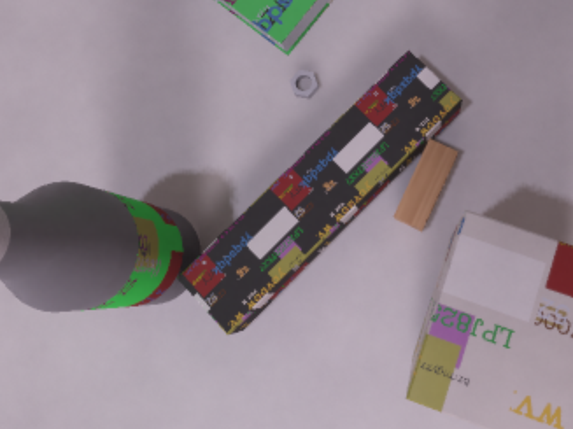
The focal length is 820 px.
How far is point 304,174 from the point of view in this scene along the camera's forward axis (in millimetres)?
478

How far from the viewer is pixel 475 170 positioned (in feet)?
1.65

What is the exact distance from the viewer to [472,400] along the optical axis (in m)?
0.30

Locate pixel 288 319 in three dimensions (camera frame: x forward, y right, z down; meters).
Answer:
(0.514, 0.002, 0.062)

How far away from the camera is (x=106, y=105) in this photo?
0.55m

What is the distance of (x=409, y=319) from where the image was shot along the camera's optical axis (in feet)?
1.65

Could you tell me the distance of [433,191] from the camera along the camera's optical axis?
483 millimetres

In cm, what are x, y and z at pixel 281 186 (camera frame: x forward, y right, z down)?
(48.0, -0.3, -1.7)

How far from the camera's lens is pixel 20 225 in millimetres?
328

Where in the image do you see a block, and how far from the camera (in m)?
[426, 184], 0.484 m

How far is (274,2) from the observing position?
503 mm
